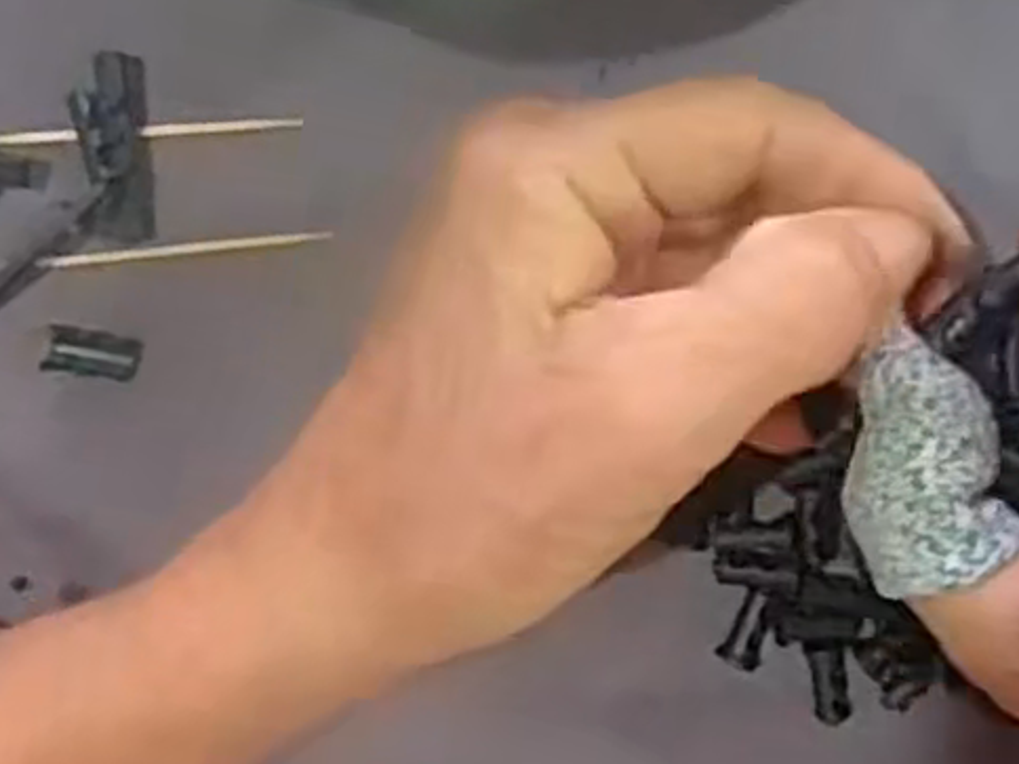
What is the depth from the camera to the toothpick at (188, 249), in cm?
26.7
